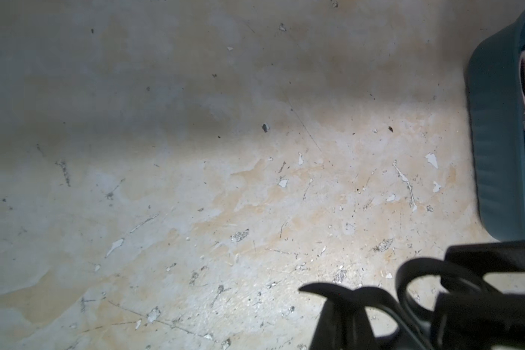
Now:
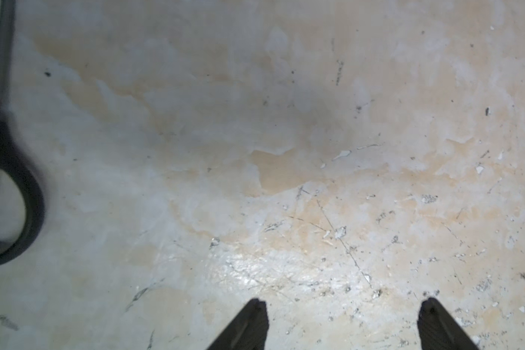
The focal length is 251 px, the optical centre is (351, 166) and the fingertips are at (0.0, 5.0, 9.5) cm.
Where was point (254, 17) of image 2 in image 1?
out of view
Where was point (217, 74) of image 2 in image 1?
out of view
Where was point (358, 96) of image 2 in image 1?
[102, 184]
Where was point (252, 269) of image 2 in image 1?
out of view
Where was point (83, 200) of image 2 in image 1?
out of view
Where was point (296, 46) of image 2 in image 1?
out of view
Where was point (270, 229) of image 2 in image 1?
out of view
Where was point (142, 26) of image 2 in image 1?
out of view
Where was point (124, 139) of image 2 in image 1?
out of view
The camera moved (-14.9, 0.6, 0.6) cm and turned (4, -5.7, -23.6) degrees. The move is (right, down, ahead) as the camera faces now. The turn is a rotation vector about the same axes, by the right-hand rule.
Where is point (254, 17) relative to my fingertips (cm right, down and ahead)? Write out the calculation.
Match in image 1: out of view, so can't triangulate
Depth ≈ 15.8 cm
Right of the camera ≈ -6.1 cm
Down from the camera ≈ -8.8 cm
Offset = (right, down, depth) − fingertips = (-6.1, -8.8, 15.8) − (0.0, 5.0, 9.5) = (-6.1, -13.8, 6.3) cm
Would closing now pinch that exact spot? no
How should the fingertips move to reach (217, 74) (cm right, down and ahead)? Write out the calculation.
Match in image 1: out of view, so can't triangulate
Depth ≈ 15.6 cm
Right of the camera ≈ -8.3 cm
Down from the camera ≈ -5.3 cm
Offset = (right, down, depth) − fingertips = (-8.3, -5.3, 15.6) − (0.0, 5.0, 9.5) = (-8.3, -10.3, 6.1) cm
Would closing now pinch that exact spot? no
